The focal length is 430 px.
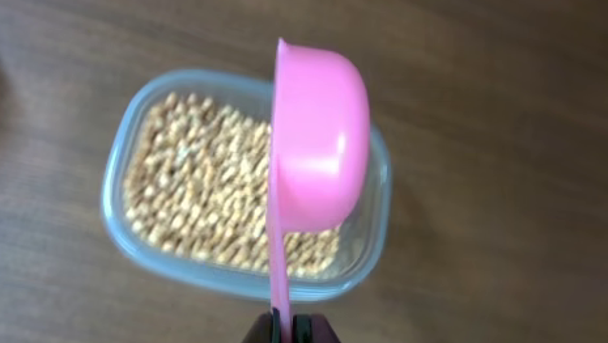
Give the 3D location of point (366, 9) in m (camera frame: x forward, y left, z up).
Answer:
(0.378, -0.055, 0.142)

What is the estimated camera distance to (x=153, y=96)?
23.5 centimetres

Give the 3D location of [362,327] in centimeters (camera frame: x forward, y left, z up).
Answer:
(30.6, -4.2, -11.3)

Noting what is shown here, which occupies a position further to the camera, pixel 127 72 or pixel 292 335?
pixel 127 72

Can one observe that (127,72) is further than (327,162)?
Yes

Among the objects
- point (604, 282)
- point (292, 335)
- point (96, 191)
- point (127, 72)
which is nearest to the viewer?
point (292, 335)

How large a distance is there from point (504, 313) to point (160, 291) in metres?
0.264

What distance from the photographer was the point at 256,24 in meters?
0.346

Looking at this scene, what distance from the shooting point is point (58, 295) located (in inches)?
10.28

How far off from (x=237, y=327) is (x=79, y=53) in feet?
0.741

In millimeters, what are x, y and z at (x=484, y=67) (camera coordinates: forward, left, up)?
(395, -166, 96)

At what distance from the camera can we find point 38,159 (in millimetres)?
278

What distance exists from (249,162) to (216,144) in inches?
0.94

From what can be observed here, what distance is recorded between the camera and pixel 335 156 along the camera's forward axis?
0.124 m

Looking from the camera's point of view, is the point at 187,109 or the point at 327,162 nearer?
the point at 327,162

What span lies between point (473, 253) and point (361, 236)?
133mm

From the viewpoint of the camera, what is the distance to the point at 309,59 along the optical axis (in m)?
0.133

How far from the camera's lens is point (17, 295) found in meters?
0.256

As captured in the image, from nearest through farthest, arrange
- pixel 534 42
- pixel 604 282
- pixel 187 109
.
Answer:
pixel 187 109
pixel 604 282
pixel 534 42

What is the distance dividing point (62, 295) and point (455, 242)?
0.943 ft

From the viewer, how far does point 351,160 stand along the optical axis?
0.125 metres

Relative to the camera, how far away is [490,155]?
1.222ft

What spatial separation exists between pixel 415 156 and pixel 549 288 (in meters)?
0.158
